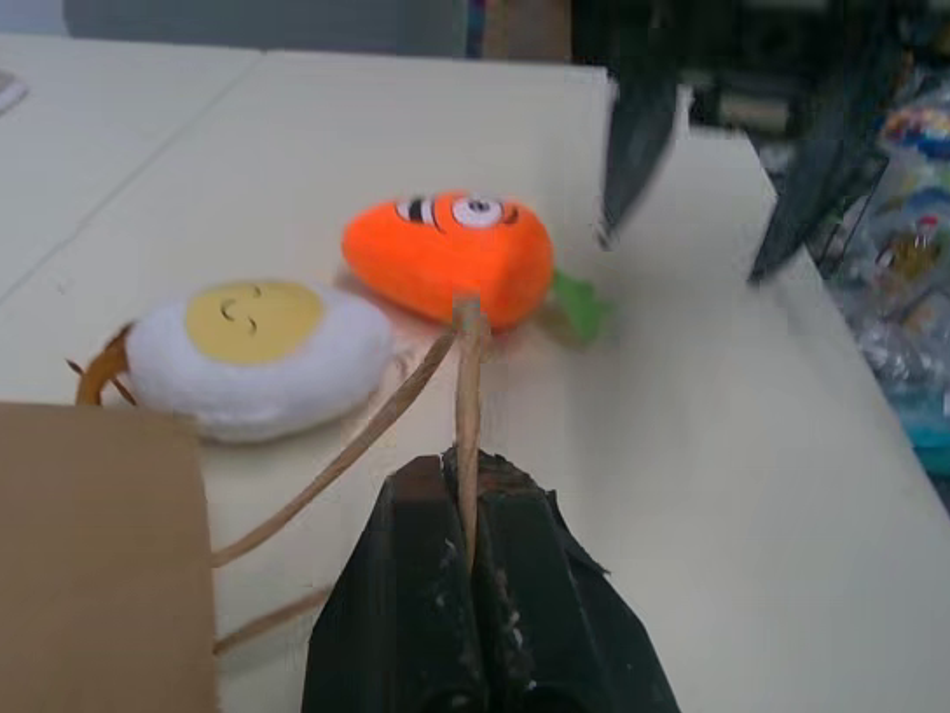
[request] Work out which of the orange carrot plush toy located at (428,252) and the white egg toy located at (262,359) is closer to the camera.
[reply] The white egg toy is closer to the camera.
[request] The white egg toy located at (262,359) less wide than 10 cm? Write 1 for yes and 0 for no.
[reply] 1
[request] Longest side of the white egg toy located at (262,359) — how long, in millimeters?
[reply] I'd put the white egg toy located at (262,359) at 104 mm.
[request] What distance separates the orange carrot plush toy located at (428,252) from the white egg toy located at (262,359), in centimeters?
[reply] Roughly 8.6 cm.
